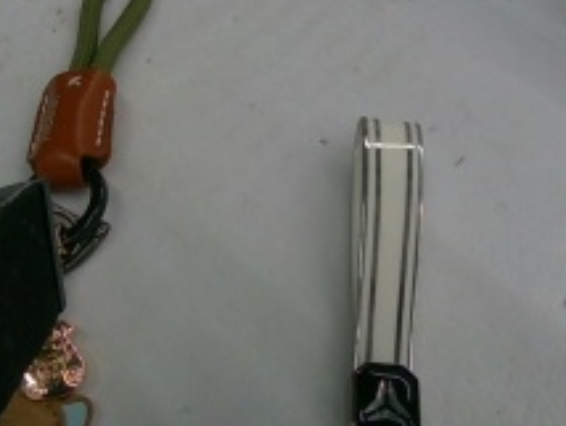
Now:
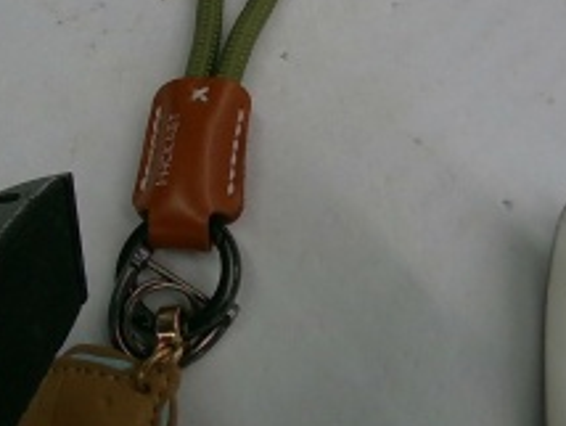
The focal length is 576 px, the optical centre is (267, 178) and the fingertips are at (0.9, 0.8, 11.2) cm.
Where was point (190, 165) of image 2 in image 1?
[68, 129]
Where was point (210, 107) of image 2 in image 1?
[82, 88]
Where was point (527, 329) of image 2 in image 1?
[339, 224]
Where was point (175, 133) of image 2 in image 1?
[56, 108]
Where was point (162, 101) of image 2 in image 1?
[48, 91]
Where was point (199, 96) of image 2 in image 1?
[74, 82]
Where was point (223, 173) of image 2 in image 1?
[92, 131]
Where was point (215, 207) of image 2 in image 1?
[85, 151]
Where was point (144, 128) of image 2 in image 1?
[36, 112]
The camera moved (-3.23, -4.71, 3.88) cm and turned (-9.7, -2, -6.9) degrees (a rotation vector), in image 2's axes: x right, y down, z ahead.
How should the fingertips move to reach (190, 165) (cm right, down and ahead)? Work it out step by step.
In image 1: (68, 129)
Lens distortion: small
With the camera's turn undone = (68, 129) rotated by (9.7, 2, 6.9) degrees = (98, 7)
Parallax in y = 7 − 165 = -158 px
Pixels from centre = 7 − 178 = -171 px
Depth = (focal length × move down − pixels from centre × move ahead) ÷ parallax = (576 × (-4.71) − (-171) × 3.88) ÷ (-158) = (-2712.96 − (-663.48)) ÷ (-158) = -2049.48 ÷ (-158) = 13.0 cm
Right of the camera = (x − centre x) × depth ÷ focal length = (190 − 267) × 13.0 ÷ 576 = -1.7 cm
Down from the camera = (y − centre y) × depth ÷ focal length = (165 − 178) × 13.0 ÷ 576 = -0.3 cm
From the fingertips = (right, down, depth) − fingertips = (-1.7, -0.3, 13.0) − (0.9, 0.8, 11.2) = (-2.6, -1.1, 1.8) cm
Between the fingers? no
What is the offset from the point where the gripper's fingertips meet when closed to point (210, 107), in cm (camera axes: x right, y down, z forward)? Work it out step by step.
In image 1: (82, 88)
Lens distortion: small
With the camera's turn undone = (82, 88) rotated by (9.7, 2, 6.9) degrees = (115, -35)
Parallax in y = -35 − 107 = -142 px
Pixels from centre = -35 − 178 = -213 px
Depth = (focal length × move down − pixels from centre × move ahead) ÷ parallax = (576 × (-4.71) − (-213) × 3.88) ÷ (-142) = (-2712.96 − (-826.44)) ÷ (-142) = -1886.52 ÷ (-142) = 13.3 cm
Right of the camera = (x − centre x) × depth ÷ focal length = (210 − 267) × 13.3 ÷ 576 = -1.3 cm
Down from the camera = (y − centre y) × depth ÷ focal length = (107 − 178) × 13.3 ÷ 576 = -1.6 cm
From the fingertips = (right, down, depth) − fingertips = (-1.3, -1.6, 13.3) − (0.9, 0.8, 11.2) = (-2.2, -2.4, 2.1) cm
Between the fingers? no
